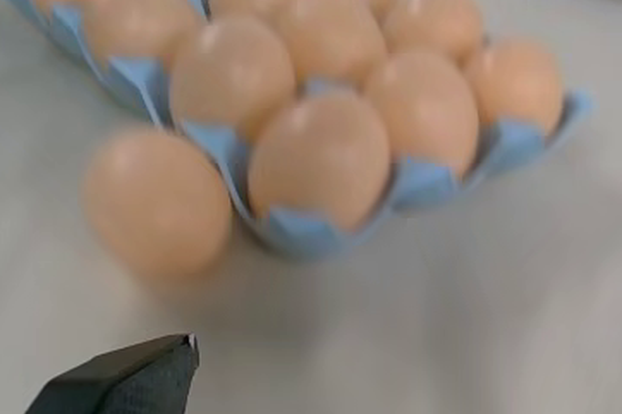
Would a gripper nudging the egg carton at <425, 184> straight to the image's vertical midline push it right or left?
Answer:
Left.
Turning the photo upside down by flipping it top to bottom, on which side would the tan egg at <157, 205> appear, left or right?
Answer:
Left.
